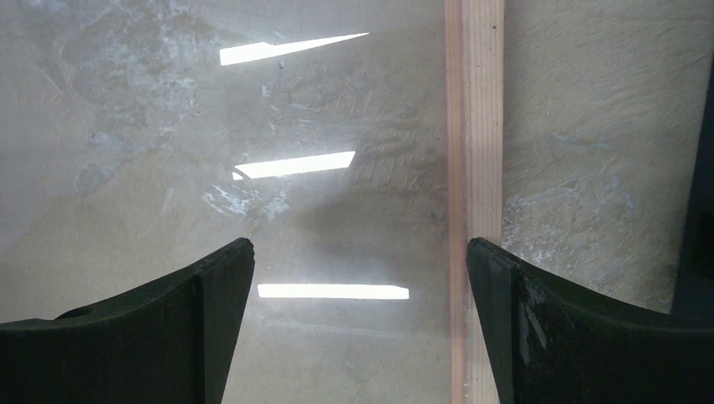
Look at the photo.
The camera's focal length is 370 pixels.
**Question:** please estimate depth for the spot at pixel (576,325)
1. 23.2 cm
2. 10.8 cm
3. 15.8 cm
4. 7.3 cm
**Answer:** 4.

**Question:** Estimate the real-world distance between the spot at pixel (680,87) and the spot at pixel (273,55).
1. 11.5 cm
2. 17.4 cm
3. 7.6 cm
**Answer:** 2.

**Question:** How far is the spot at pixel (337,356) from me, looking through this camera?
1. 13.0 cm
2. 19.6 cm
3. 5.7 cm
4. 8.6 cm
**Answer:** 2.

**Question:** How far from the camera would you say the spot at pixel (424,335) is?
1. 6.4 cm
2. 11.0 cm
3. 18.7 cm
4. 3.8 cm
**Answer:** 3.

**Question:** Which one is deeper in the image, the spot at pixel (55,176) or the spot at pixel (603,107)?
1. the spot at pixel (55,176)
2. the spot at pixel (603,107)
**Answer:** 1.

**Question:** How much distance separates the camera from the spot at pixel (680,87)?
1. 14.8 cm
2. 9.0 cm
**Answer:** 1.

